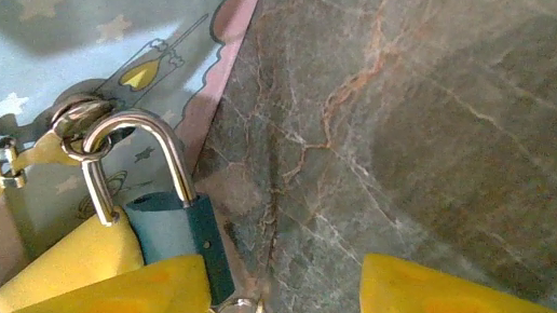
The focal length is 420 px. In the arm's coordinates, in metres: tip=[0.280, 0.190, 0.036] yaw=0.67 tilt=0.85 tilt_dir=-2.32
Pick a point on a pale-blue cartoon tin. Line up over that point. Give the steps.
Pale-blue cartoon tin: at (95, 0)
Going straight down, the gripper lands at: (346, 225)
Gap right in the image ≈ -0.028 m
Gap up in the image ≈ 0.058 m
Image right, in the arm's axes = (cos(yaw), sin(yaw)) = (cos(0.67), sin(0.67)) = (0.784, 0.621)
Image up, in the arm's axes = (-sin(yaw), cos(yaw)) = (-0.621, 0.784)
Move = gap right * image right + gap up * image up = -0.028 * (0.784, 0.621) + 0.058 * (-0.621, 0.784) = (-0.058, 0.028) m
Goal = tip + move = (0.280, 0.190) + (-0.058, 0.028) = (0.222, 0.218) m
Length of the move = sqrt((-0.058)^2 + 0.028^2) = 0.064 m
Lined up to begin with (within 0.02 m)? 0.064 >= 0.02, so no
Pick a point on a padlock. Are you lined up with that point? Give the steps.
Padlock: at (177, 231)
Going straight down, the gripper lands at: (346, 225)
Gap right in the image ≈ -0.026 m
Gap up in the image ≈ 0.000 m
Image right, in the arm's axes = (cos(yaw), sin(yaw)) = (cos(0.67), sin(0.67)) = (0.784, 0.621)
Image up, in the arm's axes = (-sin(yaw), cos(yaw)) = (-0.621, 0.784)
Move = gap right * image right + gap up * image up = -0.026 * (0.784, 0.621) + 0.000 * (-0.621, 0.784) = (-0.020, -0.016) m
Goal = tip + move = (0.280, 0.190) + (-0.020, -0.016) = (0.260, 0.174) m
Length of the move = sqrt((-0.020)^2 + (-0.016)^2) = 0.026 m
Lined up (within 0.02 m)? 0.026 >= 0.02, so no
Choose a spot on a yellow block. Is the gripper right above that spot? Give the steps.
Yellow block: at (67, 261)
Going straight down, the gripper lands at: (346, 225)
Gap right in the image ≈ -0.042 m
Gap up in the image ≈ -0.008 m
Image right, in the arm's axes = (cos(yaw), sin(yaw)) = (cos(0.67), sin(0.67)) = (0.784, 0.621)
Image up, in the arm's axes = (-sin(yaw), cos(yaw)) = (-0.621, 0.784)
Move = gap right * image right + gap up * image up = -0.042 * (0.784, 0.621) + (-0.008) * (-0.621, 0.784) = (-0.028, -0.032) m
Goal = tip + move = (0.280, 0.190) + (-0.028, -0.032) = (0.252, 0.158) m
Length of the move = sqrt((-0.028)^2 + (-0.032)^2) = 0.043 m
Lined up (within 0.02 m)? 0.043 >= 0.02, so no
